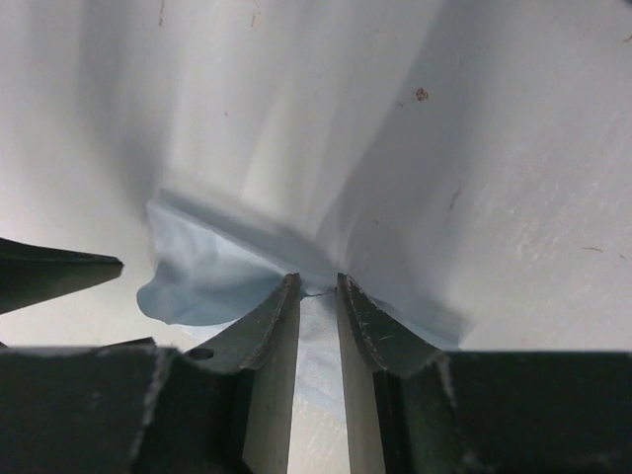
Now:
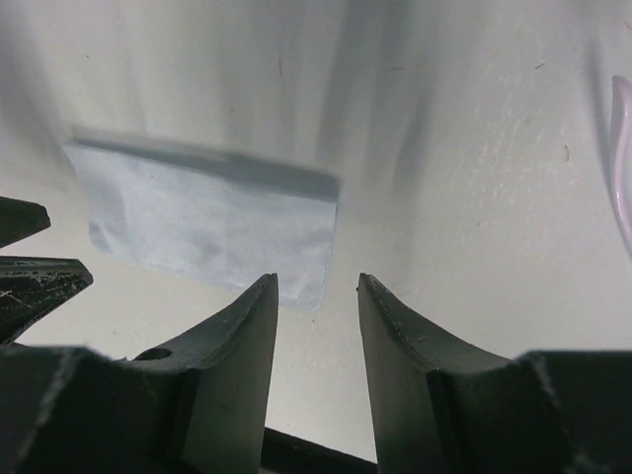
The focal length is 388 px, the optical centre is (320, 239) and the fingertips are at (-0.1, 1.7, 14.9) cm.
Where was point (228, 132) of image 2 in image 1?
[359, 242]
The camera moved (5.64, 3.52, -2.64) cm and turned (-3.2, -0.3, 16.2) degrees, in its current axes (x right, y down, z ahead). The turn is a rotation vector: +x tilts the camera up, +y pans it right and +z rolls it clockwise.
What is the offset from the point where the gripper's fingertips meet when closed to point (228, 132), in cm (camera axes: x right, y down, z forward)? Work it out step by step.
Same point in image 1: (359, 242)
Lens distortion: small
Corrected for the turn = (359, 242) rotated by (3.2, 0.3, -16.2) degrees = (357, 209)
Shift in x = 357 - 228 = 129 px
Pixels from centre = 357 - 320 = 37 px
Depth = (focal length · move right - pixels from centre · move ahead) / shift = (388 · 5.64 - 37 · (-2.64)) / 129 = (2188.32 - (-97.68)) / 129 = 2286 / 129 = 17.7 cm
Right of the camera = (x - centre x) · depth / focal length = (228 - 320) · 17.7 / 388 = -4.2 cm
Down from the camera = (y - centre y) · depth / focal length = (132 - 239) · 17.7 / 388 = -4.9 cm
Offset = (right, down, depth) - fingertips = (-4.2, -4.9, 17.7) - (-0.1, 1.7, 14.9) = (-4.1, -6.6, 2.8) cm
If I closed now, would that point be between the fingertips? no
